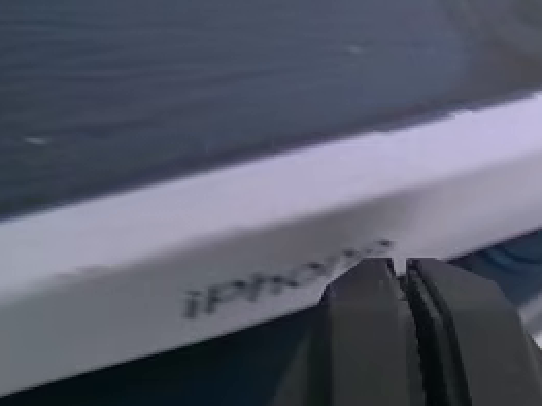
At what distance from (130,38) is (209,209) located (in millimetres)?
23

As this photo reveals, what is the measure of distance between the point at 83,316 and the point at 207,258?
0.014m

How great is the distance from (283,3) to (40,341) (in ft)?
0.164

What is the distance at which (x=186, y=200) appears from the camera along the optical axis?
8.6cm

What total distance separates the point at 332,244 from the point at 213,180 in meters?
0.018

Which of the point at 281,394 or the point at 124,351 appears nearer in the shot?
the point at 281,394

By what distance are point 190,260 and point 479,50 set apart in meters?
0.049

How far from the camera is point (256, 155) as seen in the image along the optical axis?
9.1cm

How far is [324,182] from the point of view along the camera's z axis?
0.091m

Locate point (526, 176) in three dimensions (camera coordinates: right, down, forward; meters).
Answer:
(0.034, -0.004, 0.105)

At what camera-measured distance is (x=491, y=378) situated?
67mm

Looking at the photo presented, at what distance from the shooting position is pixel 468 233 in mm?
114

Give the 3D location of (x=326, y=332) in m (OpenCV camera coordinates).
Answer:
(0.005, 0.012, 0.076)

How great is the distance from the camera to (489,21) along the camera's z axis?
0.111 m

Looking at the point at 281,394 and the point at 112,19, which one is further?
the point at 112,19

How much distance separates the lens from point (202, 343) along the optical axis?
0.356 feet

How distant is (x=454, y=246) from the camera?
115mm

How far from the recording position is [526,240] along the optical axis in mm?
133

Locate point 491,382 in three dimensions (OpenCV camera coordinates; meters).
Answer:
(0.019, 0.015, 0.067)

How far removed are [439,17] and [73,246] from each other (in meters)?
0.058
